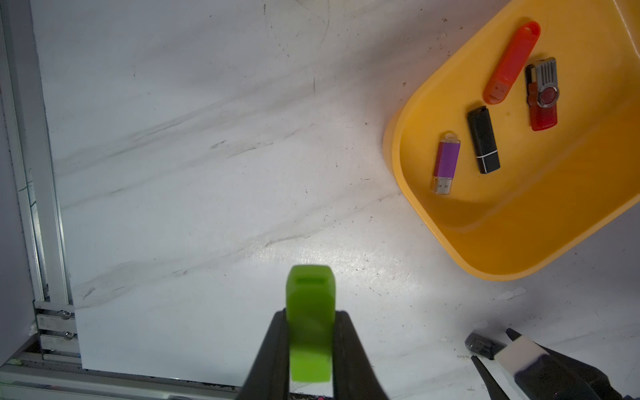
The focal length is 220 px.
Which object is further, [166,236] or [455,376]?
[455,376]

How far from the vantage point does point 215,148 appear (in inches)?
8.67

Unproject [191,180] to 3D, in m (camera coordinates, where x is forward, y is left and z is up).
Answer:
(0.228, 0.126, 0.015)

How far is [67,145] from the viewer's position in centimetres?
22.1

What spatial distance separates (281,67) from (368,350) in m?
0.308

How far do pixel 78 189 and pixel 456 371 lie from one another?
47.3 cm

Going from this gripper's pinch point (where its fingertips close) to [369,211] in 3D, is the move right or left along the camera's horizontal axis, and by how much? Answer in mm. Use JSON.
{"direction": "right", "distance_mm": 56}

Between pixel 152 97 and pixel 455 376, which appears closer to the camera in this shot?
pixel 152 97

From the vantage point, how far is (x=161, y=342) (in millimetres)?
273

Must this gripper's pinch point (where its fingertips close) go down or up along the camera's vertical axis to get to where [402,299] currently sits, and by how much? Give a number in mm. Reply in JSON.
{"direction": "down", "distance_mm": 60}

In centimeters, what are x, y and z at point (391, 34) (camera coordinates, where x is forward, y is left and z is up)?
(19.7, -6.6, 13.4)

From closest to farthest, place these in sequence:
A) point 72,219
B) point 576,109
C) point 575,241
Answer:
point 575,241 < point 576,109 < point 72,219

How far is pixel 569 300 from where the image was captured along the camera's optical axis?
0.256 m

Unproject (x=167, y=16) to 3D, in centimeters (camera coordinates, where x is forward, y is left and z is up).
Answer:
(19.5, 12.9, 14.7)

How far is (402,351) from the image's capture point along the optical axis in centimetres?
27.3

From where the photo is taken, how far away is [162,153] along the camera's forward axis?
222mm

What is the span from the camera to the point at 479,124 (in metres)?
0.202

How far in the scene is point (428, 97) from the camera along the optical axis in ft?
0.672

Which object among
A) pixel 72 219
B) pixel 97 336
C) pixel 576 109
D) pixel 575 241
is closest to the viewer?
pixel 575 241

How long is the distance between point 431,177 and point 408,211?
0.127 feet

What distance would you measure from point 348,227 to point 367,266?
1.92 inches

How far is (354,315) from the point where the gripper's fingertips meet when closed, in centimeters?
19.0

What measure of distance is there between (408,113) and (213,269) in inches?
9.42

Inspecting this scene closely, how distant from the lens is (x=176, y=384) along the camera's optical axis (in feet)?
0.951

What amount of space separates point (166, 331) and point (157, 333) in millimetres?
12

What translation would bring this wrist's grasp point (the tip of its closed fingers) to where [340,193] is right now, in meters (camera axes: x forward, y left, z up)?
(0.134, -0.025, 0.054)

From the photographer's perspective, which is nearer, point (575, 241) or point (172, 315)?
point (575, 241)
